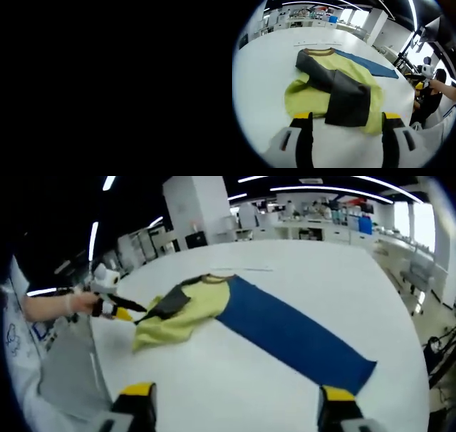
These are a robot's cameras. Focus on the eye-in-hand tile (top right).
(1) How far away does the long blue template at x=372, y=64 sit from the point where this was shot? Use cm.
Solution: Roughly 38.4 centimetres from the viewpoint.
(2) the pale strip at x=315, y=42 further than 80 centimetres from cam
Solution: No.
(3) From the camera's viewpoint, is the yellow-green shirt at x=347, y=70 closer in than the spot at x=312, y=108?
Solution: No.
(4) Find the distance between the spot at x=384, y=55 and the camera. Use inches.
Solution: The depth is 87.1 inches.
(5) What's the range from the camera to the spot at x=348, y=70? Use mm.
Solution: About 268 millimetres.
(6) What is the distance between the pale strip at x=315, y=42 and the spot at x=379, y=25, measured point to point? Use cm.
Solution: It comes to 459.8 centimetres.
